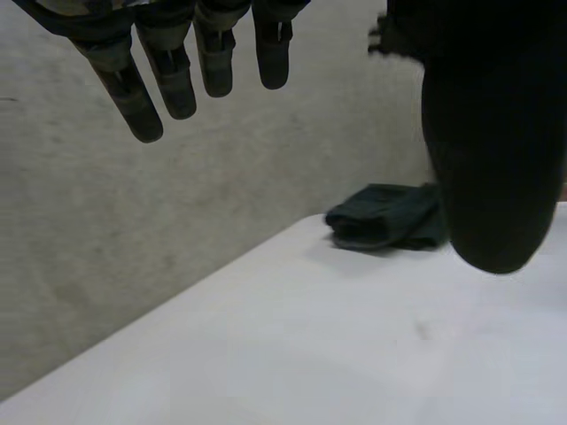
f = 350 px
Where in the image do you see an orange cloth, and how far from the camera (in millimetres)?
This photo doesn't show any orange cloth.
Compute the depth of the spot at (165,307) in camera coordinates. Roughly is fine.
Roughly 680 millimetres
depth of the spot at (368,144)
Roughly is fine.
Roughly 1267 millimetres
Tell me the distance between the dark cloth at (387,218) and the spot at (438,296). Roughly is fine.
Roughly 168 millimetres
